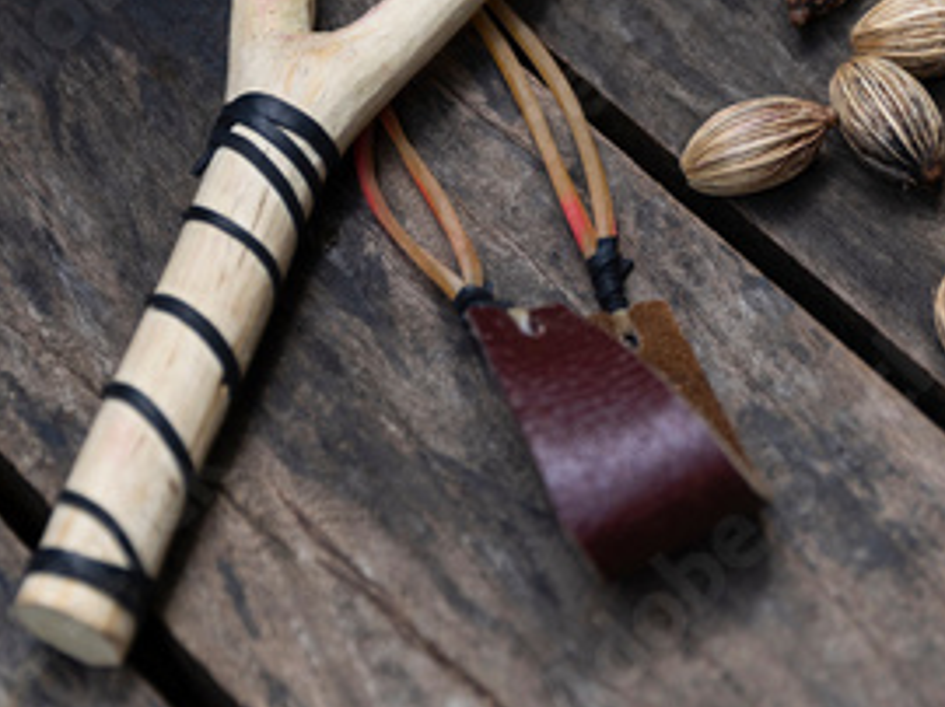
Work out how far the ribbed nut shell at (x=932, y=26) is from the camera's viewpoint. 49.1cm.
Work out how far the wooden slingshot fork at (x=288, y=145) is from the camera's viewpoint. 47.5cm.
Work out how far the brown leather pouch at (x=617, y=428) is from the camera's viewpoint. 44.4cm.
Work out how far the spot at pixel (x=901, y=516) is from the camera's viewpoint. 45.3cm.
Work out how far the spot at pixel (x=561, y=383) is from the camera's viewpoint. 44.9cm.
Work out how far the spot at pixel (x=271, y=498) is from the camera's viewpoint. 45.8cm.
